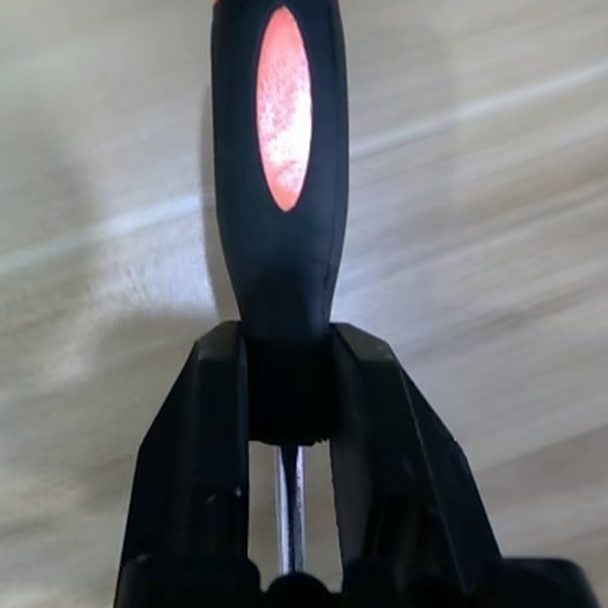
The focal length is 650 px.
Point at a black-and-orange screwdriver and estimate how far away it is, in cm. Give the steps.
Position in the image: (277, 163)
Opposite edges: (215, 166), (348, 161)
Apparent span = √((348 − 215)² + (166 − 161)²) = 133 px
Actual span ≈ 2.3 cm
Distance = focal length × actual span ÷ apparent span = 650 × 2.3 ÷ 133 = 11.2 cm
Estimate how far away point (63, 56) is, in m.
0.153
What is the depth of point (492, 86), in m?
0.152
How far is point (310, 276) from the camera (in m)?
0.116
